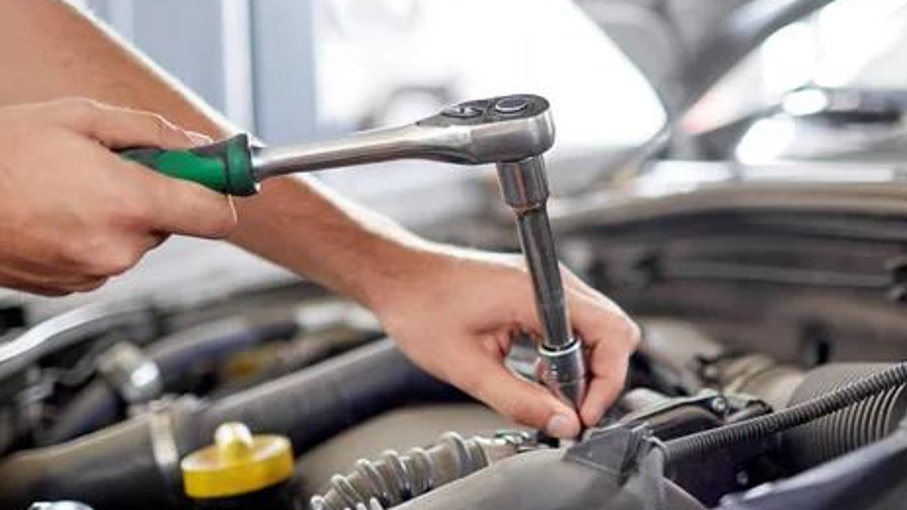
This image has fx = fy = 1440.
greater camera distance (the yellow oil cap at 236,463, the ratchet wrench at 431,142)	yellow oil cap
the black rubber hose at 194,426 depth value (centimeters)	86.5
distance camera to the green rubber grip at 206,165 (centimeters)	65.4
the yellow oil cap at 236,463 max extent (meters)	0.060
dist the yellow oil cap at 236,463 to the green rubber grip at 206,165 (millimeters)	195
